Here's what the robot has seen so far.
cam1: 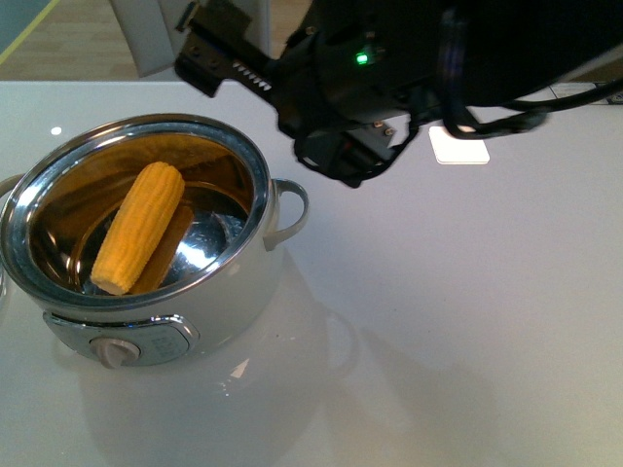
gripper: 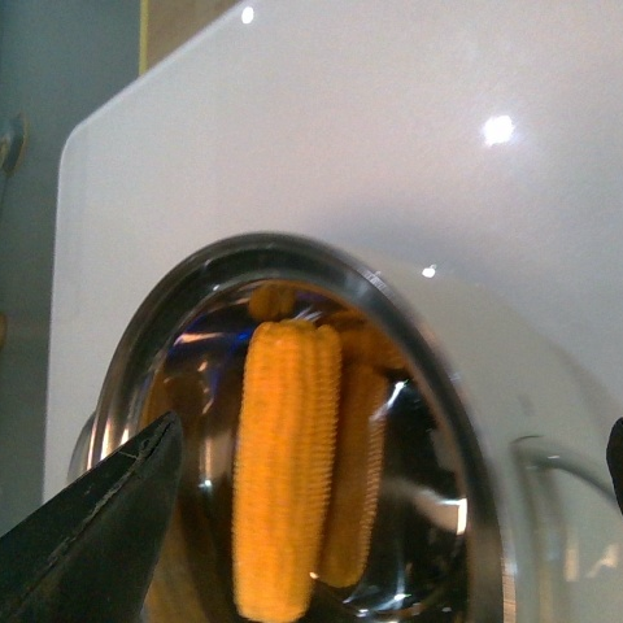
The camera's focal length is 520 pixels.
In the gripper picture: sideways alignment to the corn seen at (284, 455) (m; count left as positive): +0.043
